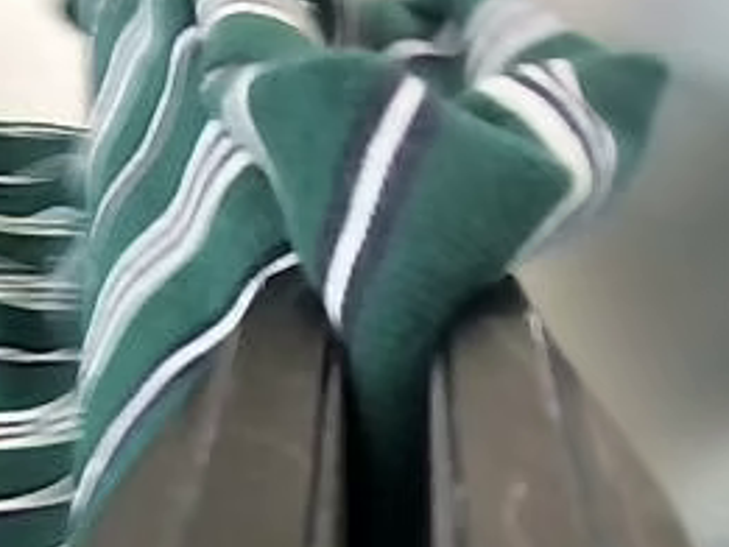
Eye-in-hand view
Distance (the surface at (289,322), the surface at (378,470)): 0.6 inches.
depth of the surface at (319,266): 2.9 inches.
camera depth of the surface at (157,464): 2.5 inches.
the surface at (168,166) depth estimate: 4.4 inches.
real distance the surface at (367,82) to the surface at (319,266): 0.7 inches.
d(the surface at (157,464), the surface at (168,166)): 2.2 inches.
